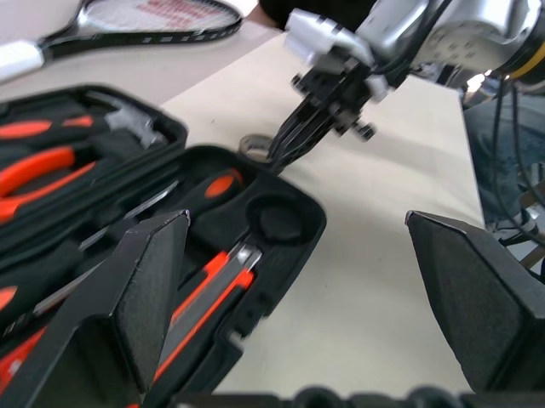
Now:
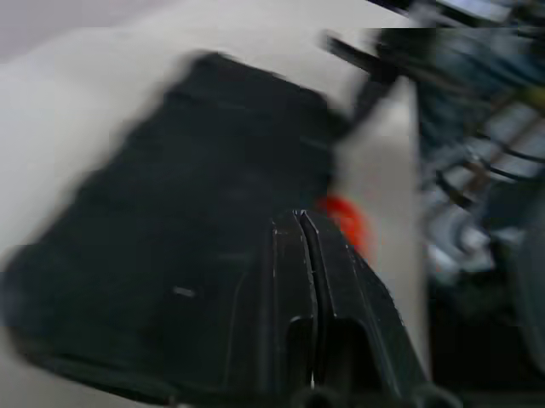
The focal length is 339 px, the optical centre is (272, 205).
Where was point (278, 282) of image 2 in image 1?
on the gripper
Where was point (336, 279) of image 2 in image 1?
on the gripper
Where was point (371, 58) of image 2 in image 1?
moved
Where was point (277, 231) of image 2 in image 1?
on the gripper
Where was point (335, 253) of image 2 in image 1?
on the gripper
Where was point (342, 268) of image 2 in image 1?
on the gripper
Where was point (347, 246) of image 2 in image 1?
on the gripper
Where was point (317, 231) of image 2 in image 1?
on the gripper
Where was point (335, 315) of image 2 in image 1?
on the gripper
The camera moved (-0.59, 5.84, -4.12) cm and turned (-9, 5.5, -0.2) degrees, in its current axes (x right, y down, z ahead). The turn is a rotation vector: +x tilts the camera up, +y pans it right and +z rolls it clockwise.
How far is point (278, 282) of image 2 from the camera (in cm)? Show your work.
In image 1: it moves with the camera, so can't triangulate
Depth ≈ 6.3 cm
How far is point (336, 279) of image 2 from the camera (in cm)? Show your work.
In image 1: it moves with the camera, so can't triangulate
Depth ≈ 6.4 cm
